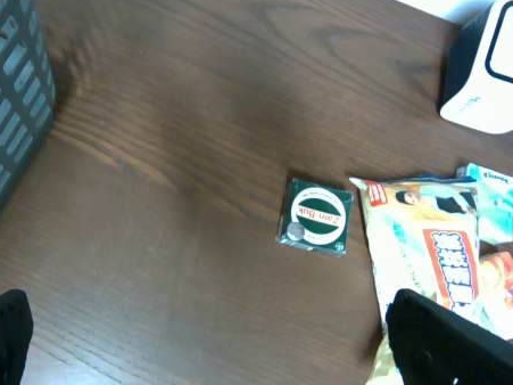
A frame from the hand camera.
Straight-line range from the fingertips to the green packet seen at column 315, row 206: 28.5 centimeters.
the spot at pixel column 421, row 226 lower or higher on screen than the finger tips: Higher.
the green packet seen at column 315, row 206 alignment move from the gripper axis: Right: 10.6 centimeters, then down: 10.8 centimeters.
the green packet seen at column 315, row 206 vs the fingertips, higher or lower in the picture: Higher.
